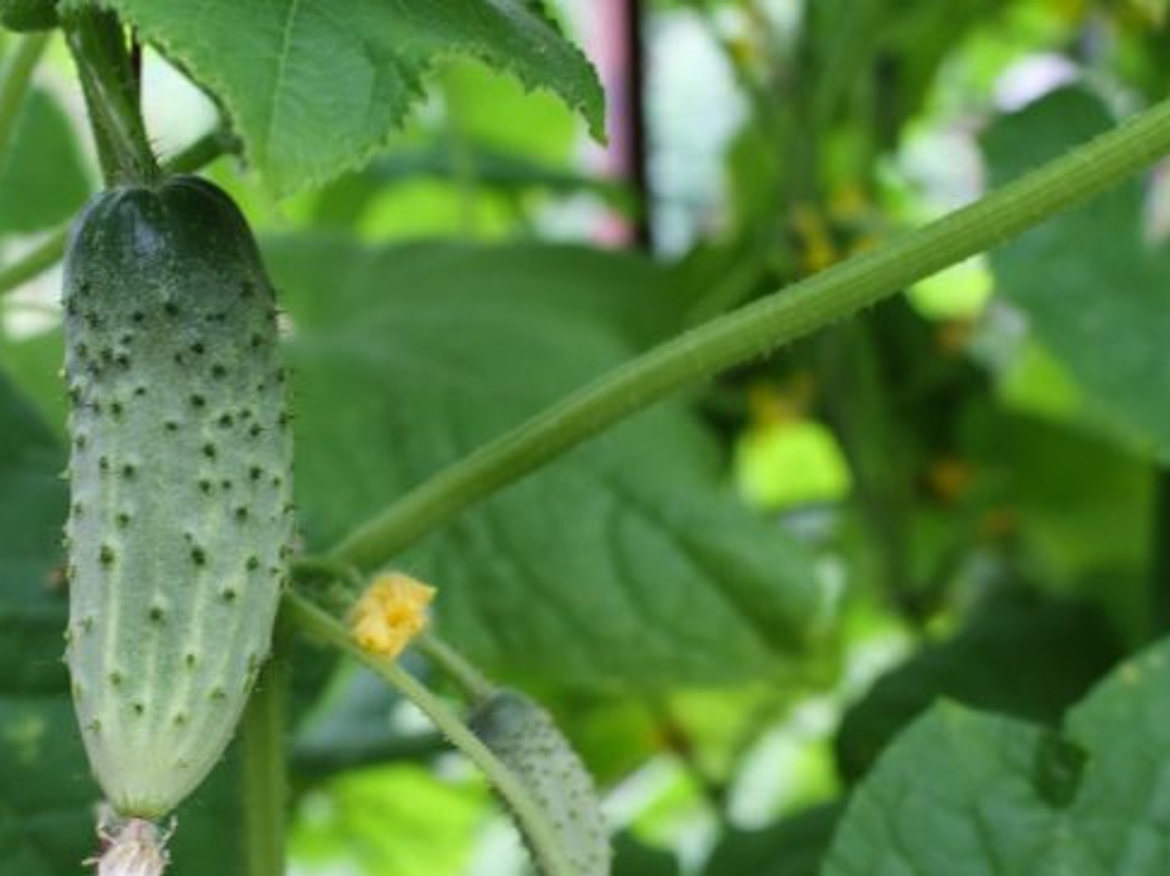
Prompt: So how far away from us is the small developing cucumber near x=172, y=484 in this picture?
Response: 20.0 in or so.

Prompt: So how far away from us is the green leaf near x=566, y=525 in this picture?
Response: 29.3 in or so.

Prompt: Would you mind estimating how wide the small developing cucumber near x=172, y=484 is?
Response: My estimate is 1.2 in.

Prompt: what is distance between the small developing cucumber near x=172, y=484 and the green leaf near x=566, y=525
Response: Straight line: 9.6 in.

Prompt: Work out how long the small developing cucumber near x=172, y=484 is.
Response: Around 3.5 in long.

